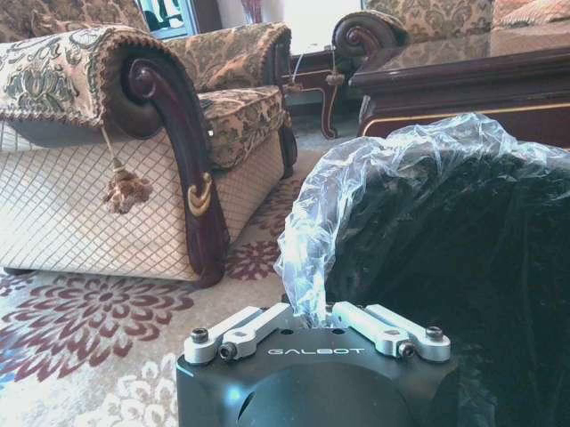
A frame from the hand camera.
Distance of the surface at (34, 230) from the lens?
103.2 cm
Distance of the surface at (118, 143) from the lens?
83.4 cm
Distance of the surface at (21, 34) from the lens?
104.6 cm
